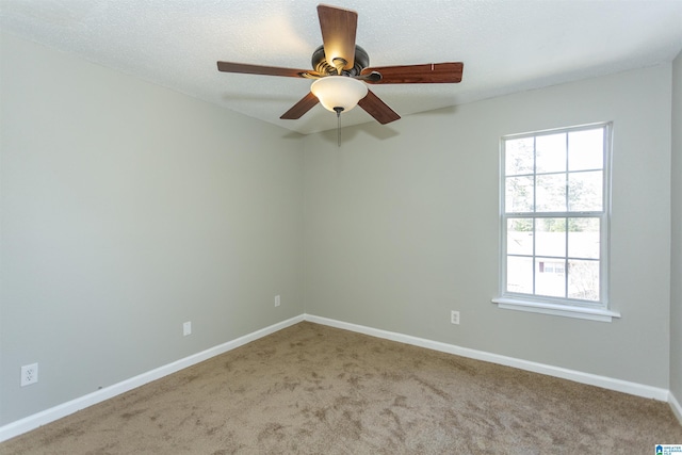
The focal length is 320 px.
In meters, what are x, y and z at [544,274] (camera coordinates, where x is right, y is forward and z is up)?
(1.76, 2.74, -0.41)

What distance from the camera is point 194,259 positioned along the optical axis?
2.92 meters

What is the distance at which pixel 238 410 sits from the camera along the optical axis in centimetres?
218

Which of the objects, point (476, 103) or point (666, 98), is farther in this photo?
point (476, 103)

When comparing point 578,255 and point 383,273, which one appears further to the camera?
point 383,273

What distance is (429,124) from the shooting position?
3.21m

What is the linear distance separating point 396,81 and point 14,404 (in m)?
2.96

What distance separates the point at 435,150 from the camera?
319cm

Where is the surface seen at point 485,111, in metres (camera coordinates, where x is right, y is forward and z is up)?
(1.33, 2.92, 1.07)

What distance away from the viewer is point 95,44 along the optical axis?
2041 mm

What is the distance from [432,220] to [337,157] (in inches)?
54.7

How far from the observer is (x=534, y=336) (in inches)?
107

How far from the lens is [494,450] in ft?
5.89

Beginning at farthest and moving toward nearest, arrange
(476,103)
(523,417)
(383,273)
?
(383,273), (476,103), (523,417)

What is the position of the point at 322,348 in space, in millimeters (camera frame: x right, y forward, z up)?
(-189, 3203, -1228)

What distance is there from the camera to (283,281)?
3.85 metres

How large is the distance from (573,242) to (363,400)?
2.11 m

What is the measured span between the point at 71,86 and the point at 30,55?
0.78 feet

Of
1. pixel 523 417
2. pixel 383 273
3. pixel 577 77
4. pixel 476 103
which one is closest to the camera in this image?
pixel 523 417

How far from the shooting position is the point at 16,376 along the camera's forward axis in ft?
6.38

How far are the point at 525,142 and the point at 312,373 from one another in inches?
108

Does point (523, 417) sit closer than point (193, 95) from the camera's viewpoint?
Yes

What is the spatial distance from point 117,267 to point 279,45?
78.7 inches
